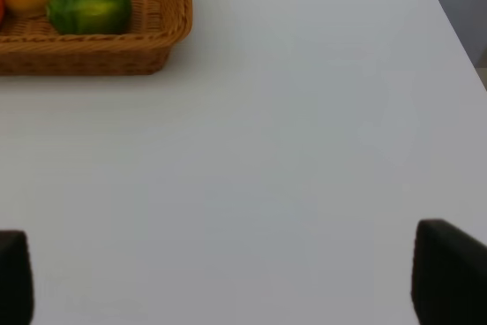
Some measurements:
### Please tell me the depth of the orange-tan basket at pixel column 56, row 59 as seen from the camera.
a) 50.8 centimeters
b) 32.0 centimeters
a

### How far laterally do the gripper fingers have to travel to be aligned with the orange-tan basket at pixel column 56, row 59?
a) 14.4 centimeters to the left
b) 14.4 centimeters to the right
a

